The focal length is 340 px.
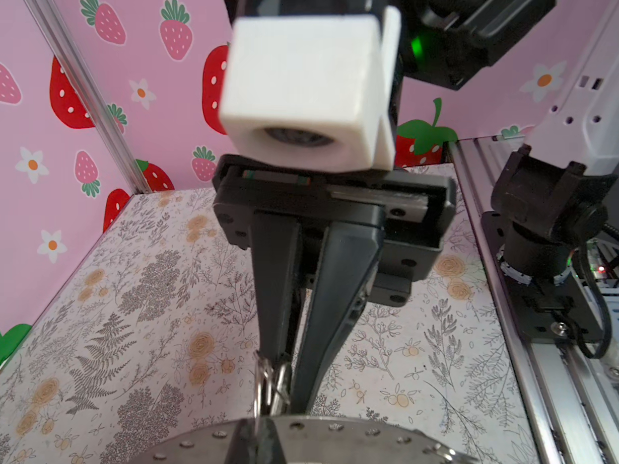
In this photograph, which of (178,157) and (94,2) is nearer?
(94,2)

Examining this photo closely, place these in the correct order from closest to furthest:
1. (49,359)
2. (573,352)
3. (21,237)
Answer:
(573,352), (49,359), (21,237)

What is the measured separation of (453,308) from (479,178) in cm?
26.5

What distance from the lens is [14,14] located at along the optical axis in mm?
556

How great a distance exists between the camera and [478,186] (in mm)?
609

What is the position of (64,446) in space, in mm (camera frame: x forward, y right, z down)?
(373, -308, 252)

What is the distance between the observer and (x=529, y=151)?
38.7 centimetres

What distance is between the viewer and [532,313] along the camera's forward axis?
422 millimetres

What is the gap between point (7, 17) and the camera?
543 mm

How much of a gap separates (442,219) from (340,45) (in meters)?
0.097

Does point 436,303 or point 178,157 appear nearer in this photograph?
point 436,303

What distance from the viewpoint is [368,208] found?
0.139 meters

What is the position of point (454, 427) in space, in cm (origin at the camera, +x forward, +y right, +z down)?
(35.3, 13.9, 18.0)

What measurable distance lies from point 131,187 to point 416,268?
2.828ft

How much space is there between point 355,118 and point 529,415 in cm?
40.2

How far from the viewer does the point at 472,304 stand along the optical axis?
45.1 cm

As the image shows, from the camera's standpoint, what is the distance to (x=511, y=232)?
0.437 metres
